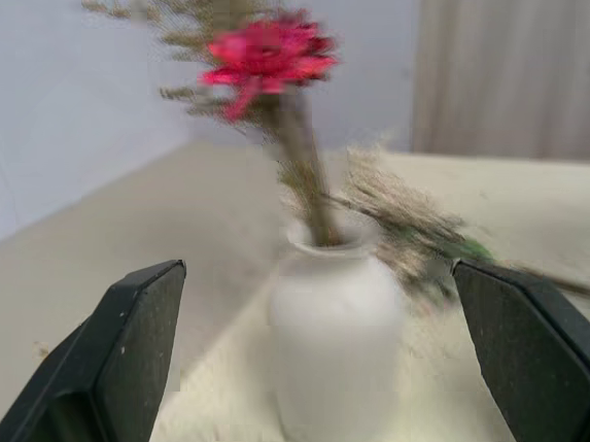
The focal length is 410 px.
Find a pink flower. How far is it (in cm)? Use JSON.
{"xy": [264, 57], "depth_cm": 17.3}
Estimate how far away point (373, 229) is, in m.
0.206
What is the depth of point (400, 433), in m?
0.247
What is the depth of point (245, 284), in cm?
40.3
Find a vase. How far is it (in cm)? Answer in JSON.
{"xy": [337, 312], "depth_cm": 18.5}
